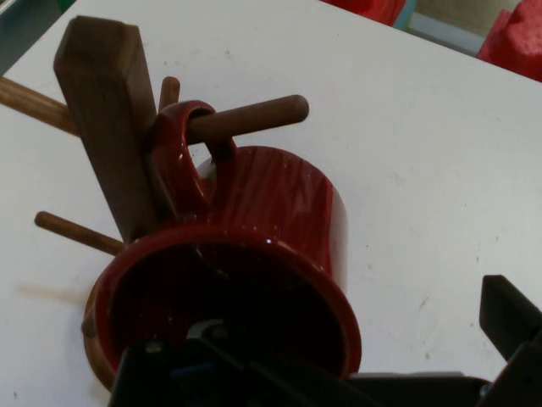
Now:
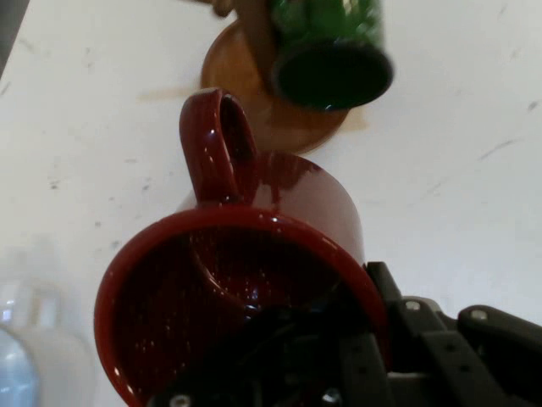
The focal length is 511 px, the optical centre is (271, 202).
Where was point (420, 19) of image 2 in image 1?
[351, 280]
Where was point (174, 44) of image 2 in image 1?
hidden
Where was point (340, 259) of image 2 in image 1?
moved
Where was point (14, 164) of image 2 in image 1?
out of view
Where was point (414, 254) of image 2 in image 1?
out of view
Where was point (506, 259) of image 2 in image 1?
out of view
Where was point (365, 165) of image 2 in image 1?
out of view
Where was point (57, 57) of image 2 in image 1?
out of view
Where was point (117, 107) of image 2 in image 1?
out of view
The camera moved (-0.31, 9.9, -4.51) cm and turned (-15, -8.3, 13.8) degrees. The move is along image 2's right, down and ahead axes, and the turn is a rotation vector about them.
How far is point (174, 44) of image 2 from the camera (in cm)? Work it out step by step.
Same point in image 1: hidden, so can't triangulate
Estimated depth ≈ 53.2 cm
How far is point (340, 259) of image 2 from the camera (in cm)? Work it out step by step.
Same point in image 1: it moved, so can't triangulate
Estimated depth ≈ 13.5 cm
